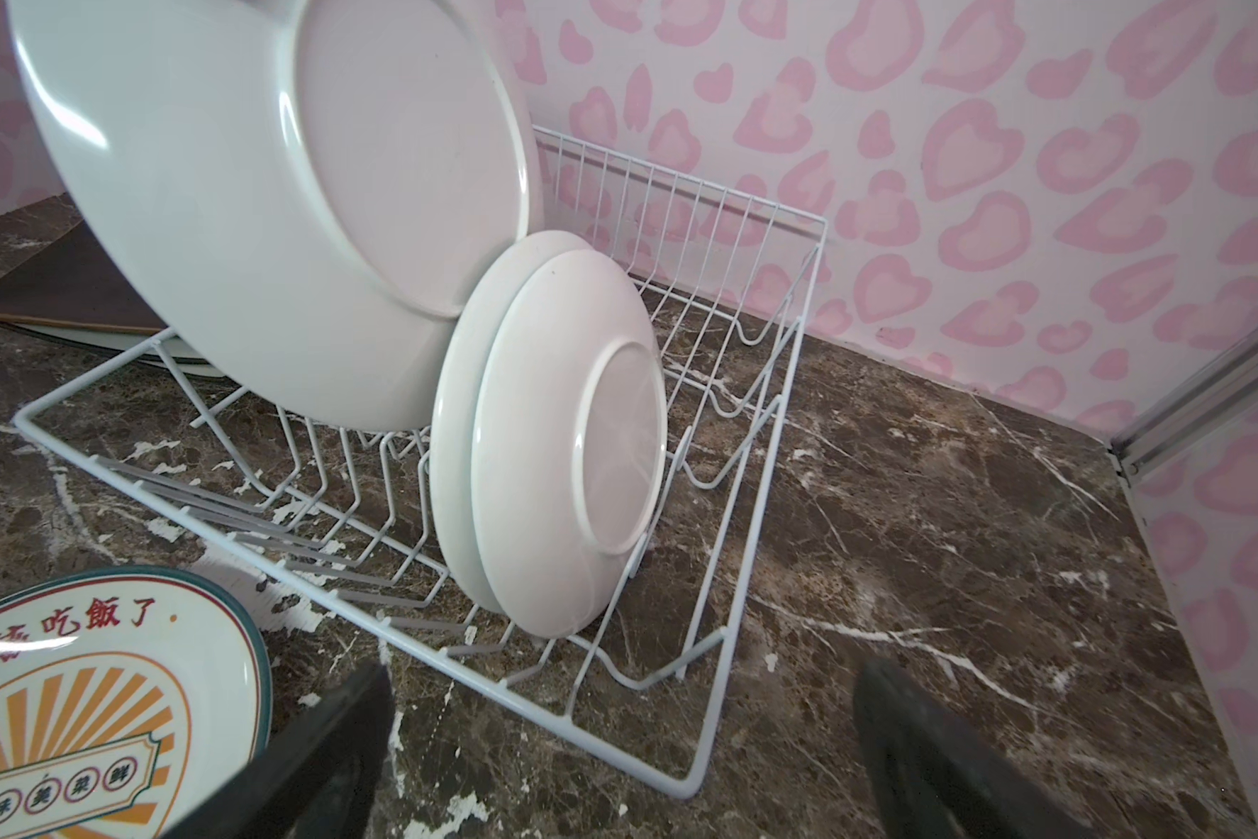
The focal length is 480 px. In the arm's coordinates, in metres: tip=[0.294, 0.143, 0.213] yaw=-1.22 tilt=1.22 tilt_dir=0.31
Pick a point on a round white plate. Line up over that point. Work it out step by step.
Round white plate: at (571, 415)
Spot straight below the gripper: (571, 809)
Error right in the picture ≈ -0.014 m
Error up in the picture ≈ 0.121 m
Picture right, in the arm's axes = (cos(yaw), sin(yaw)) = (cos(-1.22), sin(-1.22)) = (0.344, -0.939)
Picture up, in the arm's axes = (-sin(yaw), cos(yaw)) = (0.939, 0.344)
Move = error right × picture right + error up × picture up = -0.014 × (0.344, -0.939) + 0.121 × (0.939, 0.344) = (0.109, 0.055) m
New position = tip + move = (0.294, 0.143) + (0.109, 0.055) = (0.403, 0.198) m
Distance to move = √(0.109² + 0.055²) = 0.122 m
Lined up already (within 0.02 m)? 0.122 ≥ 0.02, so no
